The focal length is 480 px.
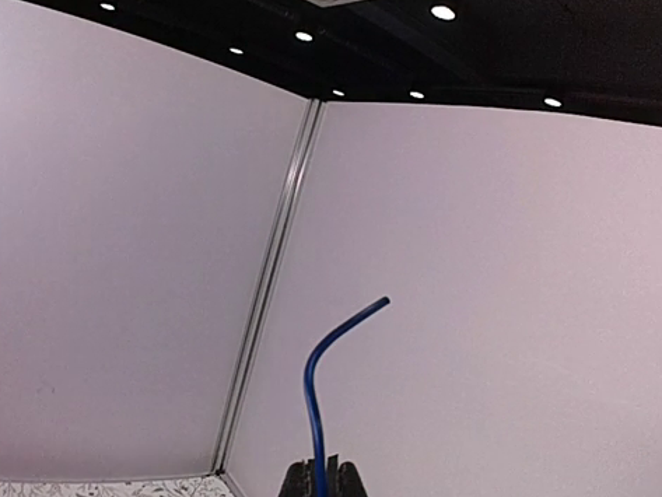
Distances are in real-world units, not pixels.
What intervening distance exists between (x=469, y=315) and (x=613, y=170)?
0.962 ft

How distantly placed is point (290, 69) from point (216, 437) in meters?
4.514

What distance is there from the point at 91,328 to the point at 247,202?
42.5 cm

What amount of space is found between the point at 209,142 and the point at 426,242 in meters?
0.481

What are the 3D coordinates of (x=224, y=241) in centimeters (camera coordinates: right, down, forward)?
(-22.8, -1.5, 101.0)

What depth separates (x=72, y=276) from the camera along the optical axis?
2.718 feet

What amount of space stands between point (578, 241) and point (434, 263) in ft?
0.795

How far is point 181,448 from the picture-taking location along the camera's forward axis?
1.066m

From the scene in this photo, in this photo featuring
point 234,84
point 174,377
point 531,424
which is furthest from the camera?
point 174,377

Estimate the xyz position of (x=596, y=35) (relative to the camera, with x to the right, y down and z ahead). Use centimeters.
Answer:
(218.9, -171.7, 322.3)

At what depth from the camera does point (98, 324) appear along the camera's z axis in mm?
883

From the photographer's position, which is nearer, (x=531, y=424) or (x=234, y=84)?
(x=531, y=424)

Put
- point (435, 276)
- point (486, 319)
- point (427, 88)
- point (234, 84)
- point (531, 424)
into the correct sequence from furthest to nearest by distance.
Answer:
1. point (427, 88)
2. point (234, 84)
3. point (435, 276)
4. point (486, 319)
5. point (531, 424)

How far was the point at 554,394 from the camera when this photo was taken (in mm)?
557

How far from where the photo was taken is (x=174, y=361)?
3.291 ft

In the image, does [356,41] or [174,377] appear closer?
[174,377]

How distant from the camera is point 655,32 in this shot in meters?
2.749

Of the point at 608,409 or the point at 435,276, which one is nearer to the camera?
the point at 608,409

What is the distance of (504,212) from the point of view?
2.176 ft

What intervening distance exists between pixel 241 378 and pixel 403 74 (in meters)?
4.248

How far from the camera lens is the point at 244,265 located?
1.050m

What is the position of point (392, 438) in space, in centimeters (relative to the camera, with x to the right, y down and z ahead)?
(10.3, 31.6, 74.8)

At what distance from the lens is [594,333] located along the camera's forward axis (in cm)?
53.2
